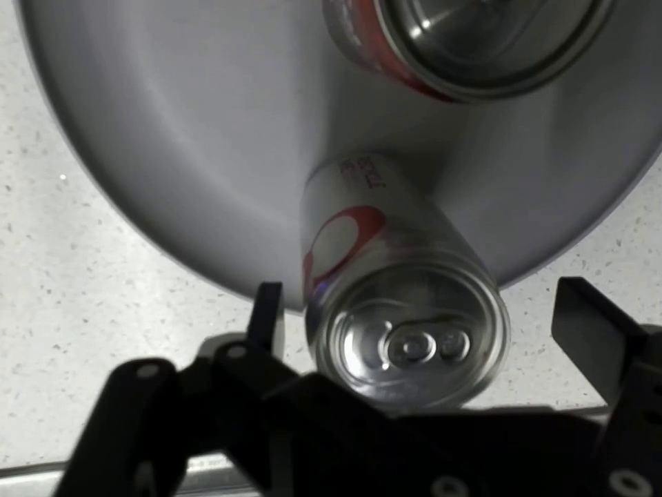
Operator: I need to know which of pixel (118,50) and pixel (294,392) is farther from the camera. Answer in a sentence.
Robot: Pixel (118,50) is the farther one.
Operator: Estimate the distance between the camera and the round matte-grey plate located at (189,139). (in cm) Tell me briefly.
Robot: Roughly 21.0 cm.
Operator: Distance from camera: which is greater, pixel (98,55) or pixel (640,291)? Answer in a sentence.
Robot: Pixel (640,291) is the farther one.
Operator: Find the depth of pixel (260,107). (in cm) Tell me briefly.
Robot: Somewhere near 20.8 cm.
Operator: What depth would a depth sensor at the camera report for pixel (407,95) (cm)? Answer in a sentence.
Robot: That's 21.2 cm.
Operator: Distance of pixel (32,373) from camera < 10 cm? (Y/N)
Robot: N.
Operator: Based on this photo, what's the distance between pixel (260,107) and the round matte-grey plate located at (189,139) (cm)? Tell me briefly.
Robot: About 3.3 cm apart.
